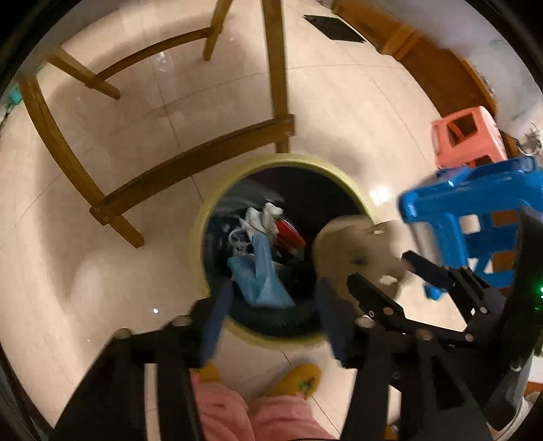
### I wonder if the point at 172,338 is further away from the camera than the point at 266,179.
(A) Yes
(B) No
B

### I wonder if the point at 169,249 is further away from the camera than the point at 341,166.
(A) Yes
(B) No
B

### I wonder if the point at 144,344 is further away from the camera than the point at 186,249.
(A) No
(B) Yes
A

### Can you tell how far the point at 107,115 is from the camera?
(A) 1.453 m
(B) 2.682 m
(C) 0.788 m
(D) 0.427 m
D

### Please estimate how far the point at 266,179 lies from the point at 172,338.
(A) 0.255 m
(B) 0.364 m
A

